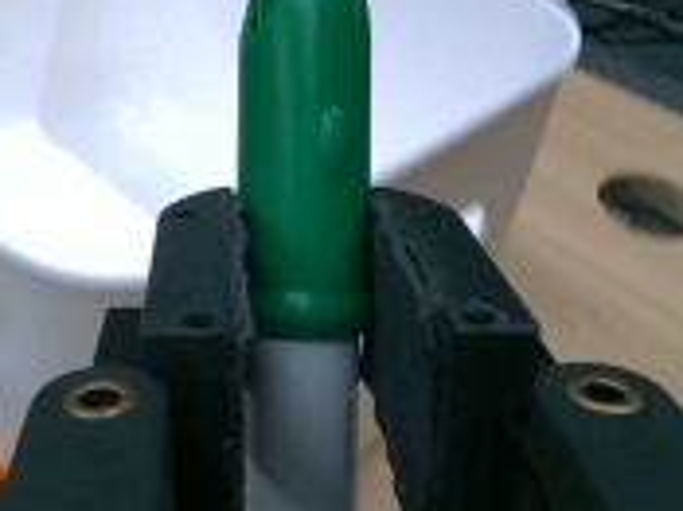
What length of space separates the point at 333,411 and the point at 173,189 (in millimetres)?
308

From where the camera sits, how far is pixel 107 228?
36.7cm

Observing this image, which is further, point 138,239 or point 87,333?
point 138,239

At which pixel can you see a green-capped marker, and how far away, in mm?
[306, 146], 96 mm

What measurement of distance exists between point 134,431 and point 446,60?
0.785 feet

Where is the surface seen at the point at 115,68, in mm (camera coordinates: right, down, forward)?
(-113, -94, 409)

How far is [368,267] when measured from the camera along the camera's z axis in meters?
0.098

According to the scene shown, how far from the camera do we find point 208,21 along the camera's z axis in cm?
37.0

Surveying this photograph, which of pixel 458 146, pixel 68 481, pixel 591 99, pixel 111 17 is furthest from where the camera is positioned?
pixel 591 99

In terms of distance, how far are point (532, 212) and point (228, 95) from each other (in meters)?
0.153

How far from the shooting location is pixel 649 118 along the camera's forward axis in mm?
482

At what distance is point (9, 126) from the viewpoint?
395 mm

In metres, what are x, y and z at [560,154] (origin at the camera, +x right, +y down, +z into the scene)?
(0.110, -0.053, 0.450)

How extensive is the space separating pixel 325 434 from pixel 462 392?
0.083 ft

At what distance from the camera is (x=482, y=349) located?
73 millimetres

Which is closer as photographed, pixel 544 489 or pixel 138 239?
pixel 544 489

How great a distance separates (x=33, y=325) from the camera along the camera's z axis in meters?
0.171

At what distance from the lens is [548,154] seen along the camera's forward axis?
44.9cm
